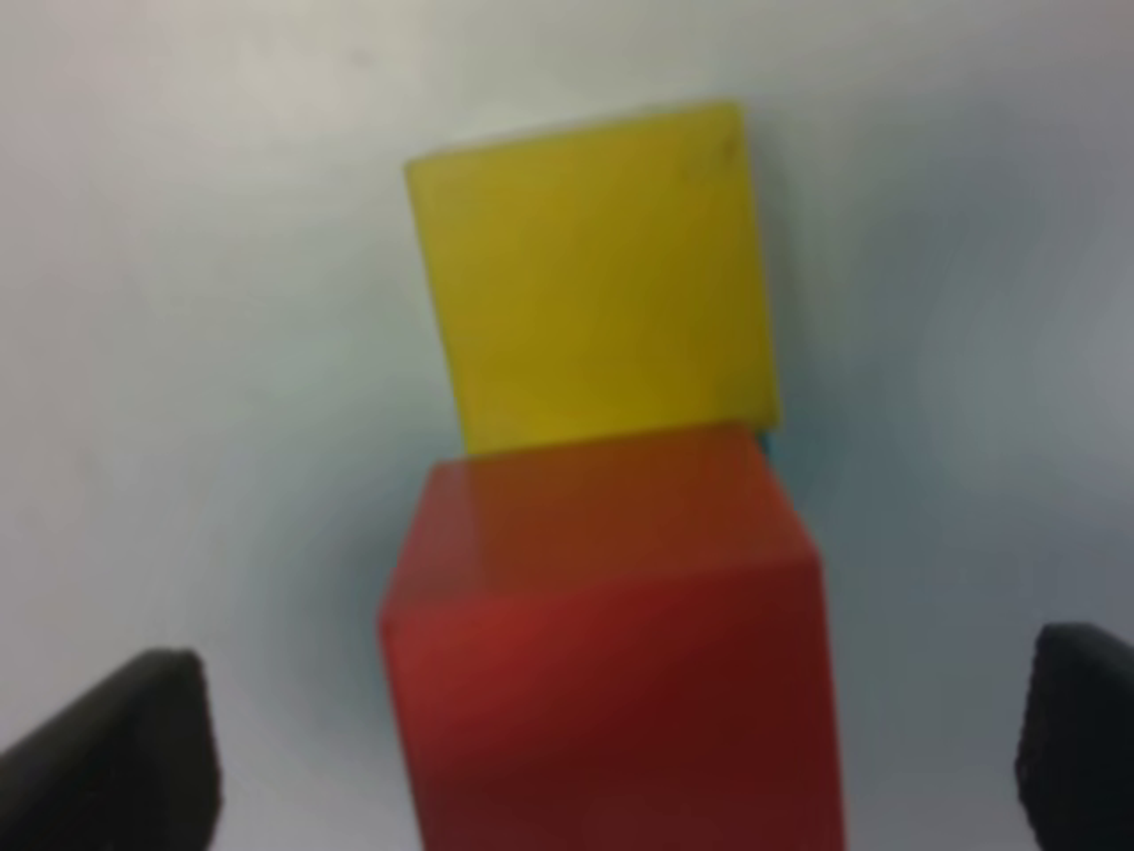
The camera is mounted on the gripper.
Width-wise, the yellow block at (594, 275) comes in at 4.1 cm.
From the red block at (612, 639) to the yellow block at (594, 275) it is 5.0 cm.
